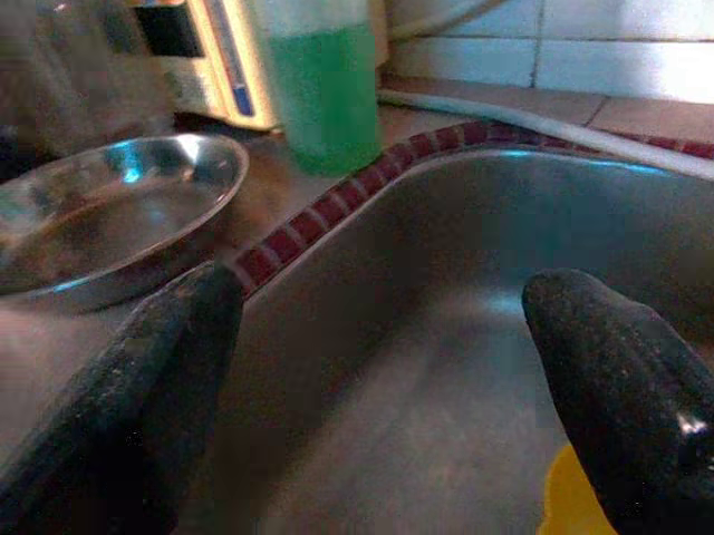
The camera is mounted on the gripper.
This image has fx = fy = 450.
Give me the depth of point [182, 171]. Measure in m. It's 0.310 m away.
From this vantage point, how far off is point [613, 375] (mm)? Point [613, 375] sits about 67 mm away.
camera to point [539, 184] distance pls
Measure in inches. Somewhere near 11.9 in.
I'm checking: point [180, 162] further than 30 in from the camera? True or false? False
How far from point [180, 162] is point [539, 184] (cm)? Looks like 24.6 cm.
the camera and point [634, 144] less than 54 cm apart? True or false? True
